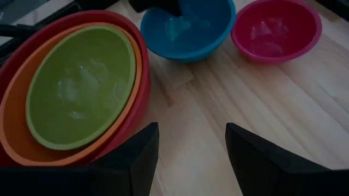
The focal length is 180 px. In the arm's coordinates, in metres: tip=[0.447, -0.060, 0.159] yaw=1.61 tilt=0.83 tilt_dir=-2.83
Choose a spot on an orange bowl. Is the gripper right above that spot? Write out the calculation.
Orange bowl: pixel (11, 135)
Spot straight below the gripper: (215, 157)
Gap right in the picture ≈ -0.254 m
Gap up in the picture ≈ 0.023 m
Picture right, in the arm's axes = (cos(yaw), sin(yaw)) = (cos(1.61), sin(1.61)) = (-0.039, 0.999)
Picture up, in the arm's axes = (-sin(yaw), cos(yaw)) = (-0.999, -0.039)
Move = gap right × picture right + gap up × picture up = -0.254 × (-0.039, 0.999) + 0.023 × (-0.999, -0.039) = (-0.013, -0.255) m
Goal = tip + move = (0.447, -0.060) + (-0.013, -0.255) = (0.434, -0.315) m
Length of the move = √((-0.013)² + (-0.255)²) = 0.255 m
Lined up (within 0.02 m)? 0.255 ≥ 0.02, so no
